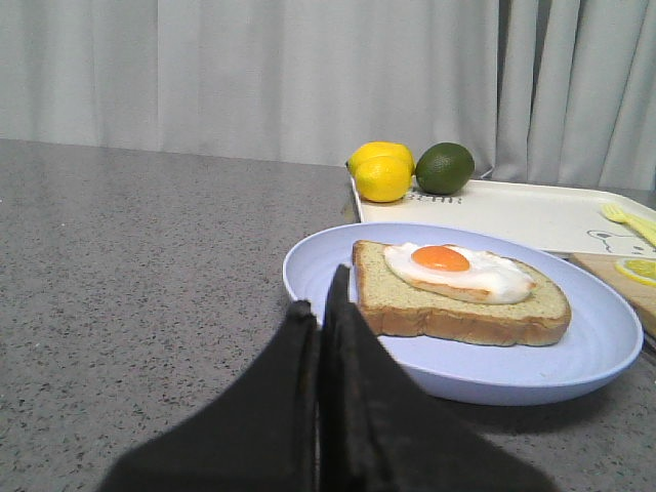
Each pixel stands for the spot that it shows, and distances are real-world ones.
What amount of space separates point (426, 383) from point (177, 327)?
156 mm

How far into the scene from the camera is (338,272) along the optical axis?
0.148 meters

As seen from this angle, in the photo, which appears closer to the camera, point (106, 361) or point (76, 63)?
point (106, 361)

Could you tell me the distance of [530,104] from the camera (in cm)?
77.8

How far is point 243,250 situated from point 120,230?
118mm

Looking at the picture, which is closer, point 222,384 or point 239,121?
point 222,384

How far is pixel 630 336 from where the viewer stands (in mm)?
295

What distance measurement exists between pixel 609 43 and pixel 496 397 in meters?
0.699

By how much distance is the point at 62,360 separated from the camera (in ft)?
0.890

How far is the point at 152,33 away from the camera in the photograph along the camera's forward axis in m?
0.705

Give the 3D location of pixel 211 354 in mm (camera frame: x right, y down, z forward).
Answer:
(-67, 74, 286)

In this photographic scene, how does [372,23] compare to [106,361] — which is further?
[372,23]

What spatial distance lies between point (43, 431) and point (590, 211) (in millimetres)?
629

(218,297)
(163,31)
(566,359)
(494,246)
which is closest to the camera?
(566,359)

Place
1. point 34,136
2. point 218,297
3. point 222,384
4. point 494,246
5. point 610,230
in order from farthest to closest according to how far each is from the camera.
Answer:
1. point 34,136
2. point 610,230
3. point 494,246
4. point 218,297
5. point 222,384

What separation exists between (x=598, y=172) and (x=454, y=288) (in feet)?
2.042

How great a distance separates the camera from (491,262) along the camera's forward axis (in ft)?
1.201

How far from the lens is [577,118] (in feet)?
2.562

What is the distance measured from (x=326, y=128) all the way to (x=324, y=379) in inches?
27.02

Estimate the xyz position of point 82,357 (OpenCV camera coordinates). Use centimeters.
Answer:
(-13.4, 7.3, 27.5)

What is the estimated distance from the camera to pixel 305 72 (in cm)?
73.6

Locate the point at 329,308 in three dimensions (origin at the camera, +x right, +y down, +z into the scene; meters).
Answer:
(0.000, 0.021, 0.124)

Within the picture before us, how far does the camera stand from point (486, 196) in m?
0.678
